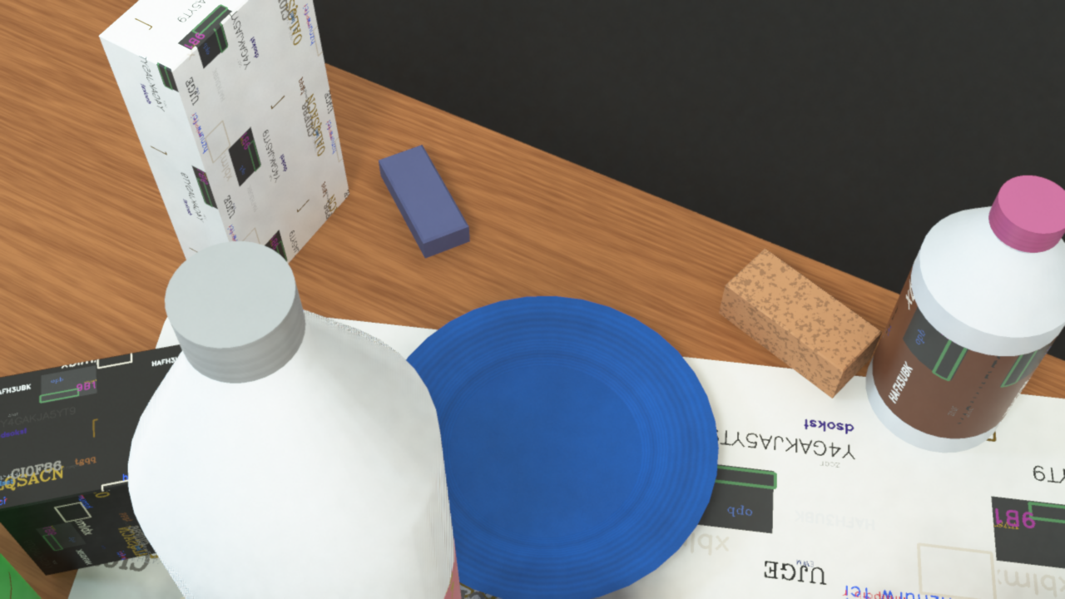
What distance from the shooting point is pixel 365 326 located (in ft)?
2.143

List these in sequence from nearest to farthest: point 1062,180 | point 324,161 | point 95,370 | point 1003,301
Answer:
point 1003,301
point 95,370
point 324,161
point 1062,180

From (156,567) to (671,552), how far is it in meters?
0.238

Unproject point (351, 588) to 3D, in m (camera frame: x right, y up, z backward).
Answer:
(-0.049, -0.079, -0.339)

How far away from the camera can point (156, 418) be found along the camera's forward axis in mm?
329

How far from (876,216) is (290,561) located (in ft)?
2.755

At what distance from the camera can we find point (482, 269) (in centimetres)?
67.5

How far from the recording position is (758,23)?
97.1cm

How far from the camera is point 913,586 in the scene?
57.4cm

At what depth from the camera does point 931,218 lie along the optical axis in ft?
3.415

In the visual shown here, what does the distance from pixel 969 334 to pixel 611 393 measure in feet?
0.582

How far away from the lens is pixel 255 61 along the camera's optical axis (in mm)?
564

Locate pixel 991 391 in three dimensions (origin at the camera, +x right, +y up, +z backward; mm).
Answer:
(207, -41, -562)

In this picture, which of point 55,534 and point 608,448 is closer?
point 55,534

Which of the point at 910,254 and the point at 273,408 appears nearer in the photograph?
the point at 273,408

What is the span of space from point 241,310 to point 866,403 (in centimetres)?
41.8

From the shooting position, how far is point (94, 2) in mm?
790
